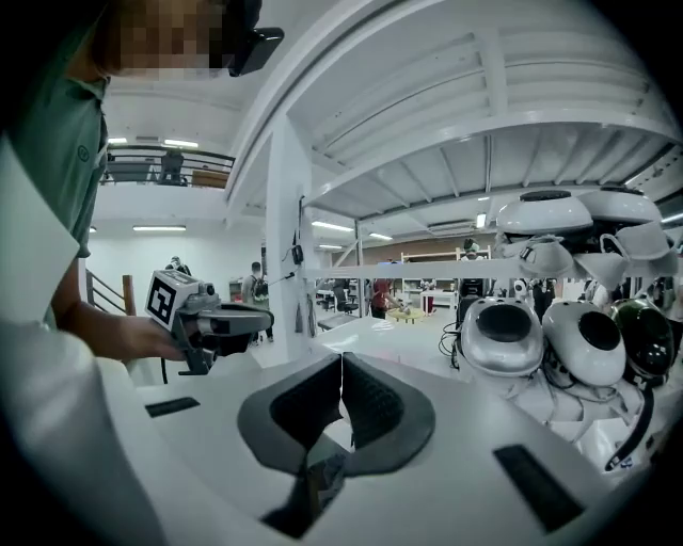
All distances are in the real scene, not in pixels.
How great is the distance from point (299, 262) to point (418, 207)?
85.0 cm

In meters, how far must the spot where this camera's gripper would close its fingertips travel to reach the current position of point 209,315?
0.186

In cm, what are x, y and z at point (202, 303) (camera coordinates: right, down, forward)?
(-20.5, 4.1, 19.0)

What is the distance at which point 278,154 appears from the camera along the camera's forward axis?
2.955ft

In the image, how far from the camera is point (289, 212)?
91.6 centimetres

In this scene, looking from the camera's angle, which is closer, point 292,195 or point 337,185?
point 337,185

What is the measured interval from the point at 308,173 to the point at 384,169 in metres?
0.642

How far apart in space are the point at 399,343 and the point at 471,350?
423 millimetres

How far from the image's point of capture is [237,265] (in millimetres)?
3619

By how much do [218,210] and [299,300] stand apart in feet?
11.918

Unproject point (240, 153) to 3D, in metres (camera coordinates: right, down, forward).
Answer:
(-1.247, -1.494, 1.492)

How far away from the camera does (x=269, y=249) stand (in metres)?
0.981

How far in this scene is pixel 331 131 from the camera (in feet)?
4.432

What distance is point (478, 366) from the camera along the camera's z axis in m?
0.364

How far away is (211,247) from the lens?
3.228 meters

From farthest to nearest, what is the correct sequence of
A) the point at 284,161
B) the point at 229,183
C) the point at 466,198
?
1. the point at 229,183
2. the point at 284,161
3. the point at 466,198

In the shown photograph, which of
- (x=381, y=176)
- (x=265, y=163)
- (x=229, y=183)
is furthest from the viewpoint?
(x=229, y=183)

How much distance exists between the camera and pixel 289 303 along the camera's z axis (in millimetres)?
930

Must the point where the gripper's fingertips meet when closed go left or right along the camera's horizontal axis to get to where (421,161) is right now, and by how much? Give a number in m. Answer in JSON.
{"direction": "right", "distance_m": 0.319}

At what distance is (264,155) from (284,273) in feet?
4.334

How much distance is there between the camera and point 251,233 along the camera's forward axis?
3.811 meters

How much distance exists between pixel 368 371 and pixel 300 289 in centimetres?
91.1

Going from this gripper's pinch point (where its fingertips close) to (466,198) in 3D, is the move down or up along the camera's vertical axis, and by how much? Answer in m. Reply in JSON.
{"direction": "up", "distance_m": 0.506}

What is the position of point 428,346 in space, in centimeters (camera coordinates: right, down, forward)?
(43.8, 36.4, 73.0)

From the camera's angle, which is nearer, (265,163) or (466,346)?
(466,346)

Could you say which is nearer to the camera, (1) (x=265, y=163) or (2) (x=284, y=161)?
(2) (x=284, y=161)

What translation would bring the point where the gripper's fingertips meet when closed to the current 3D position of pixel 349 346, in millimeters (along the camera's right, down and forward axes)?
(43, 332, 723)
